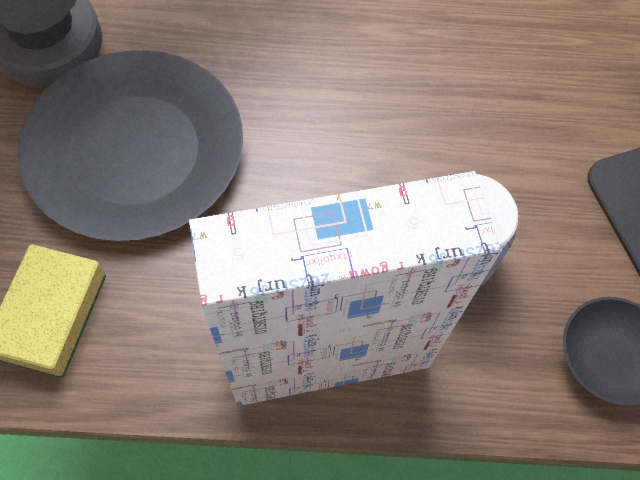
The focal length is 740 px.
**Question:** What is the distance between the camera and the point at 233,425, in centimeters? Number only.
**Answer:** 69.0

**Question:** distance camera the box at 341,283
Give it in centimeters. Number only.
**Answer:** 45.4

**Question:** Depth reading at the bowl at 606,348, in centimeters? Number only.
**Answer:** 72.6

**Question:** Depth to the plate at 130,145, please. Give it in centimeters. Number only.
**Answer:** 80.8

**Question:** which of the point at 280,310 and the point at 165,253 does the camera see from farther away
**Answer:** point at 165,253

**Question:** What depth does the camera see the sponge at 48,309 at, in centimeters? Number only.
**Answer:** 69.5

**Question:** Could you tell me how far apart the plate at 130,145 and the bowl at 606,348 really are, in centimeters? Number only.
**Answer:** 53.9

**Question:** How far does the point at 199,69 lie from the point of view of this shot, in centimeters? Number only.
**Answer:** 83.0

